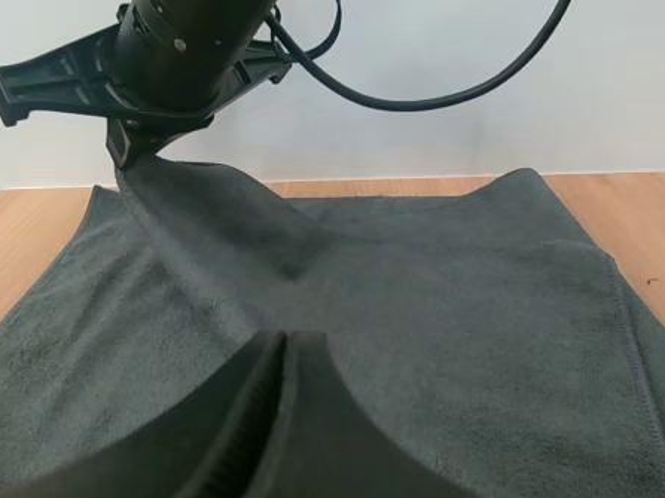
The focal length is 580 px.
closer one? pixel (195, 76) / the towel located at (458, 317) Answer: pixel (195, 76)
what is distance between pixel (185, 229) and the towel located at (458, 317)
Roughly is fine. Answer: about 175 mm
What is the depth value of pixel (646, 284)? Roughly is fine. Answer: about 356 mm
